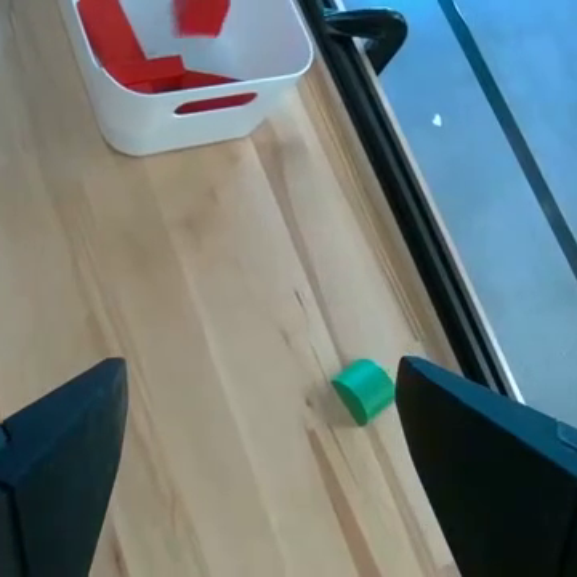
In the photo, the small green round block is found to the right of the gripper.
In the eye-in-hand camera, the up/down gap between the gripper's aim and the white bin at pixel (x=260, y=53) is 8 centimetres up.
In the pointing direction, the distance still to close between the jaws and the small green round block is 21 centimetres.
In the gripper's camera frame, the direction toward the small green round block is down.
